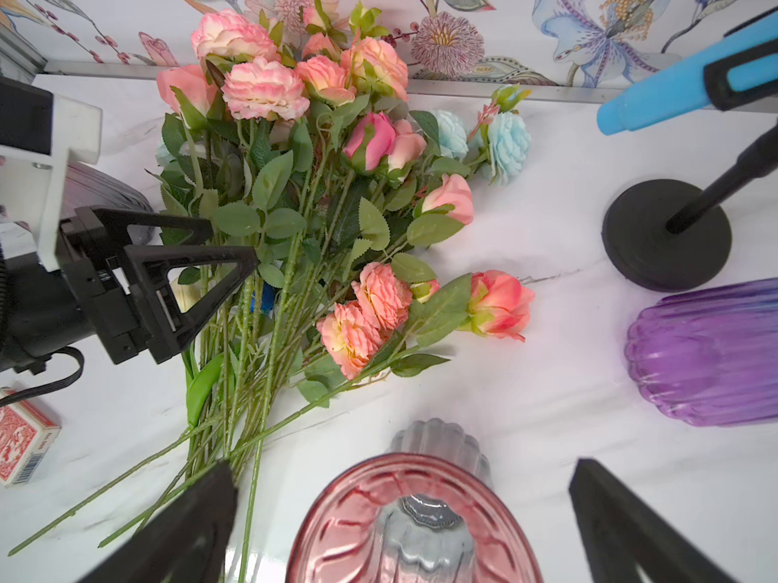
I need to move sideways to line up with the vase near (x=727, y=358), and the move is 218 mm right.
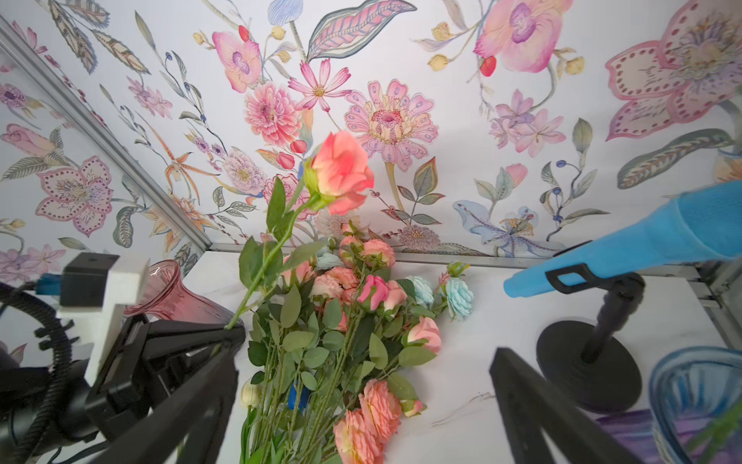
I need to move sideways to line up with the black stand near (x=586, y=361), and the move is 305 mm right.
